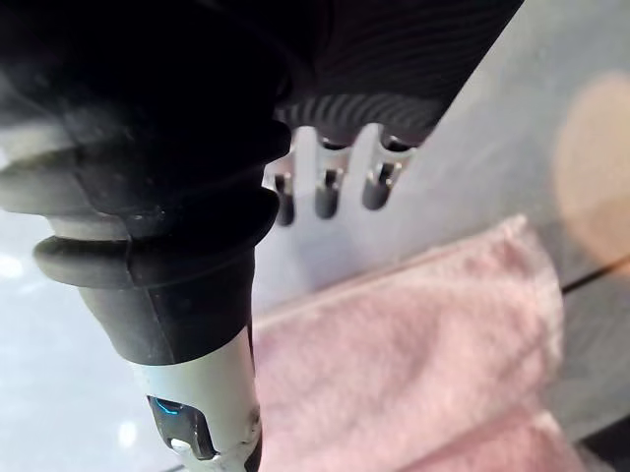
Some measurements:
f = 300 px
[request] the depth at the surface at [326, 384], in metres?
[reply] 0.312 m
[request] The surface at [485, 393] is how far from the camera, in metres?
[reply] 0.323 m
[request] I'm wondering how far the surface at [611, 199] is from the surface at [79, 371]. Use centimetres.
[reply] 65.1 cm
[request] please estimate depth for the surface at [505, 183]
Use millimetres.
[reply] 330 mm
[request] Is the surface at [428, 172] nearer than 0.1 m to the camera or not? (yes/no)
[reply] no
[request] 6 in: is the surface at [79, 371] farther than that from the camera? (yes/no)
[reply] yes
